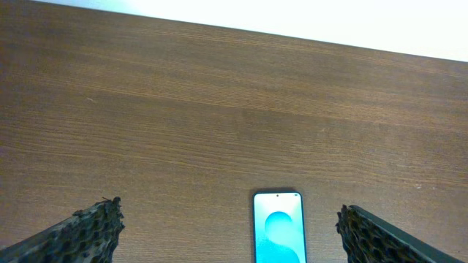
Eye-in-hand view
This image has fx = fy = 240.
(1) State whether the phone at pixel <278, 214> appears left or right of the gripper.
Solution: Right, I think.
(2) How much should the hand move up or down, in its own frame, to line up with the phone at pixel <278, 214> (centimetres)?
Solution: Shift 19.2 cm down.
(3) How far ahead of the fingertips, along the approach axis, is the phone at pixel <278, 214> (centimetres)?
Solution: 19.0 cm.
